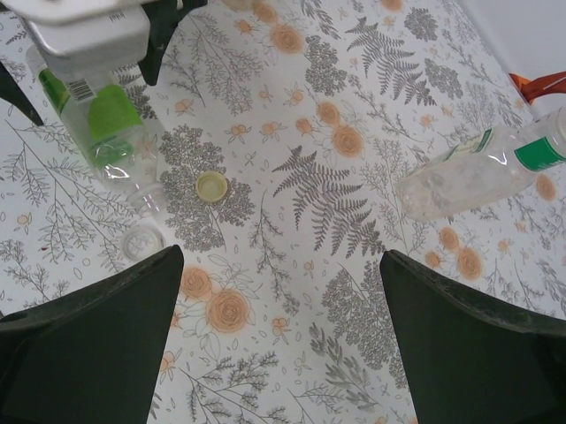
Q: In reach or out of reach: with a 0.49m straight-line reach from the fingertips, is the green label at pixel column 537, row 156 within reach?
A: yes
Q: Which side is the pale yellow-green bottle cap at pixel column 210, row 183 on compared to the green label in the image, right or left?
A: left
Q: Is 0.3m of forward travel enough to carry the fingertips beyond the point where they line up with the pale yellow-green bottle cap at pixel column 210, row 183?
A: yes
